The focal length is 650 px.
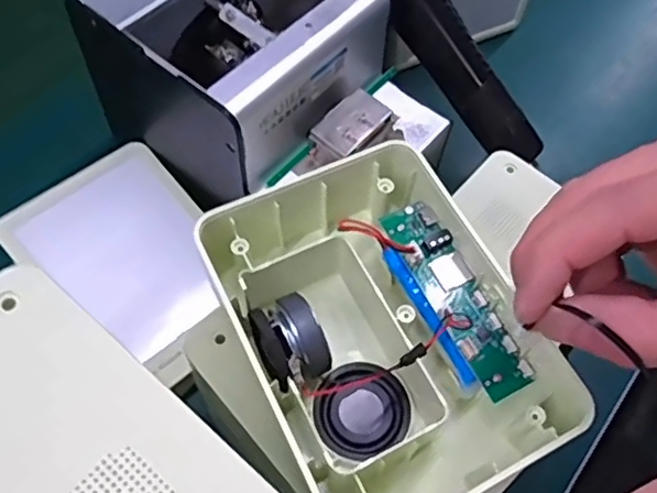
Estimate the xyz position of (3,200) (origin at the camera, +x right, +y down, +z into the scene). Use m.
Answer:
(-0.332, -0.049, 0.685)

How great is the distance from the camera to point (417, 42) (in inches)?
16.08

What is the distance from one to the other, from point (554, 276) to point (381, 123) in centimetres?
18.2

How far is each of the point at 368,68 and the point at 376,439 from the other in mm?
236

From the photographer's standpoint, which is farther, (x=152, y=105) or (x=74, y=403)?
(x=152, y=105)

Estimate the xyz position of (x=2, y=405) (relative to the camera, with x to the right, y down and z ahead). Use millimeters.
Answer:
(-106, 51, 220)

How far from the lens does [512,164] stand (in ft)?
1.345

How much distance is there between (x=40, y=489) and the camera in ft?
0.676

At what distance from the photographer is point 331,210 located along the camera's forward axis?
1.062 feet

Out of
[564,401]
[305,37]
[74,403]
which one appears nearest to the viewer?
[74,403]

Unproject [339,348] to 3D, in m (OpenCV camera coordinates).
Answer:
(0.006, 0.045, 0.293)

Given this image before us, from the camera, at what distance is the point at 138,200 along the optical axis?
1.310 feet

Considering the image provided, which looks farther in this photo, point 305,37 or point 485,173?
point 485,173

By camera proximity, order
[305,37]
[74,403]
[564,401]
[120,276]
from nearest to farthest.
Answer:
1. [74,403]
2. [564,401]
3. [305,37]
4. [120,276]

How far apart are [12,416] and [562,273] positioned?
183mm

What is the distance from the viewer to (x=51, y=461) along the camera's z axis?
0.210 metres

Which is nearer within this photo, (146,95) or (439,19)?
(146,95)

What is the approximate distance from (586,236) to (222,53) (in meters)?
0.277

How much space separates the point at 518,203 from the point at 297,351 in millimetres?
213

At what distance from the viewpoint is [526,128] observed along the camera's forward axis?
42.2 centimetres

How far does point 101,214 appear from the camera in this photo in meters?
0.391

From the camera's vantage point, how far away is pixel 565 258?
20.3cm

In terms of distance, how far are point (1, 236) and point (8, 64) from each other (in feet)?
1.340
